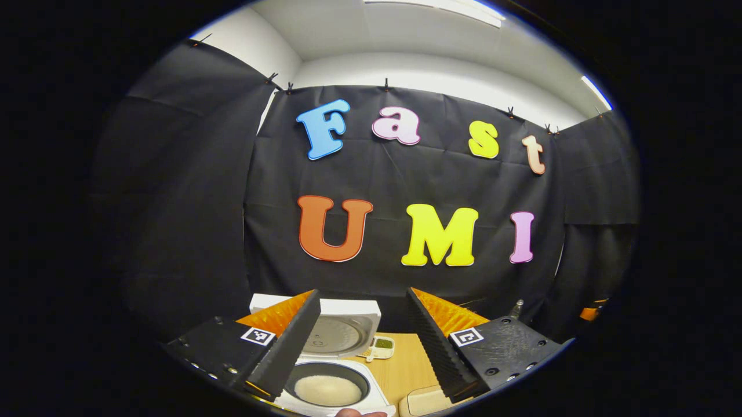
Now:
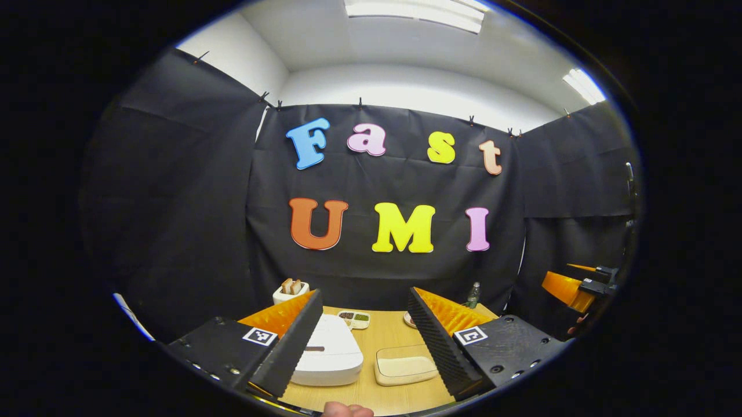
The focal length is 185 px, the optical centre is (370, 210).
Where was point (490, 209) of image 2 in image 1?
[535, 214]
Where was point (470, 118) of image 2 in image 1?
[509, 109]
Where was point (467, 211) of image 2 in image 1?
[512, 215]
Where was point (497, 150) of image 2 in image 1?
[539, 147]
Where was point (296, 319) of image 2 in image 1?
on the gripper
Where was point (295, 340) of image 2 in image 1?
on the gripper
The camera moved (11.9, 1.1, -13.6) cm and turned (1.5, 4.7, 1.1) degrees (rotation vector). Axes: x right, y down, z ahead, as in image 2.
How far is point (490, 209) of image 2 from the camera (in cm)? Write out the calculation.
Match in image 1: (535, 214)
Lens distortion: too large to triangulate
Estimated depth ≈ 92.2 cm
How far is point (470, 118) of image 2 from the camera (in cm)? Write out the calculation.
Match in image 1: (509, 109)
Lens distortion: too large to triangulate
Estimated depth ≈ 99.6 cm
